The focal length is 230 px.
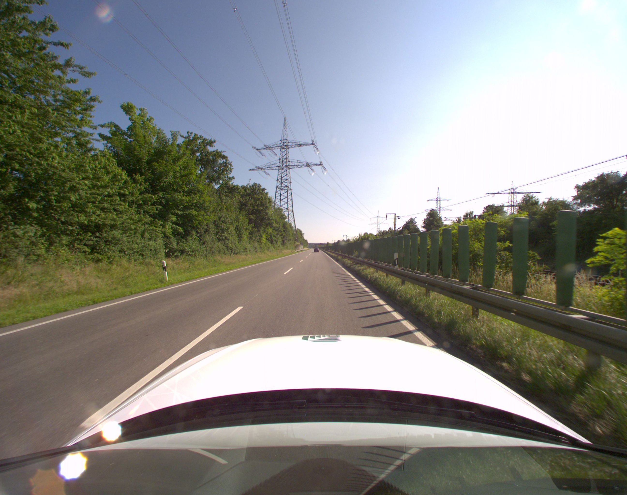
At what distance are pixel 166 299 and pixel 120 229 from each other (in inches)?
337

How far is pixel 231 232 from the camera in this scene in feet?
88.2

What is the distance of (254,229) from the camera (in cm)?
3649

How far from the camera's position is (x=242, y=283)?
10.2 meters

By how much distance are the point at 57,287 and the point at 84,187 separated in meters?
4.41

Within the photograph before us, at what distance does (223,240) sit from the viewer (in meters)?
26.1

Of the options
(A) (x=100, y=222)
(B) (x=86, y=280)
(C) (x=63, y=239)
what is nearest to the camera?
(B) (x=86, y=280)

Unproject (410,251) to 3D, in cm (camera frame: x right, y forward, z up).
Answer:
(306, 772, -16)

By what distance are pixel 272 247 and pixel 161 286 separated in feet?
137

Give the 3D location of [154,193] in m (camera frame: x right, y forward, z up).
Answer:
(-11.79, 16.97, 3.75)

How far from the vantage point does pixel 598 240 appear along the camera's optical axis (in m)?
26.1

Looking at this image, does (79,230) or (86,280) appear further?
(79,230)

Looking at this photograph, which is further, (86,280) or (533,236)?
(533,236)

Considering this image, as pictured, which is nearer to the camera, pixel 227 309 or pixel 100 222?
pixel 227 309

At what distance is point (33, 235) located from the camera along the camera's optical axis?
27.2 ft

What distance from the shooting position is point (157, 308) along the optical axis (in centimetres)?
612

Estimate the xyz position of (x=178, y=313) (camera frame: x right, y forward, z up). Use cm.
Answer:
(-331, 557, -157)

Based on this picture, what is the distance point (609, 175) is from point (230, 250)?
163ft

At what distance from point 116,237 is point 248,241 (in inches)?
919

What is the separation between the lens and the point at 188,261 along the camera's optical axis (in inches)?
667

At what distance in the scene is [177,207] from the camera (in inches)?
756

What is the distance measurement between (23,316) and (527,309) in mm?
9524

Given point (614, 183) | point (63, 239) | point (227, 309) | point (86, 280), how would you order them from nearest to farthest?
point (227, 309) → point (86, 280) → point (63, 239) → point (614, 183)
